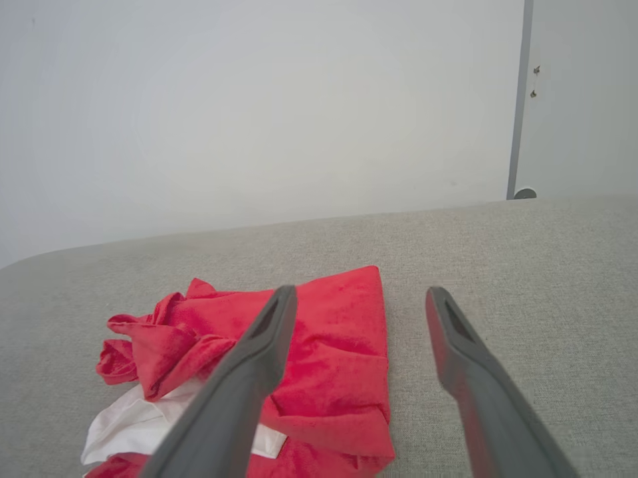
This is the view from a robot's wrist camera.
What's the camera depth reading for the spot at pixel column 434, row 273 in m? Round it. Format: JSON
Answer:
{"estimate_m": 0.31}
Depth estimate for the spot at pixel column 360, row 447, please. Report lengths in m. Round it. Format: JSON
Answer:
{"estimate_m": 0.18}
Which is nearest the camera out of the spot at pixel column 363, row 28 and the spot at pixel column 273, row 105? Format: JSON
Answer:
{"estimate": "spot at pixel column 363, row 28"}
Guess how far the spot at pixel column 0, row 63 is from the lens. Report lengths in m. Round it. Format: JSON
Answer:
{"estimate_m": 0.62}
How far away does the spot at pixel column 387, row 72 sit from the point where this was shot in m? Round it. Format: JSON
Answer:
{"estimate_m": 0.52}
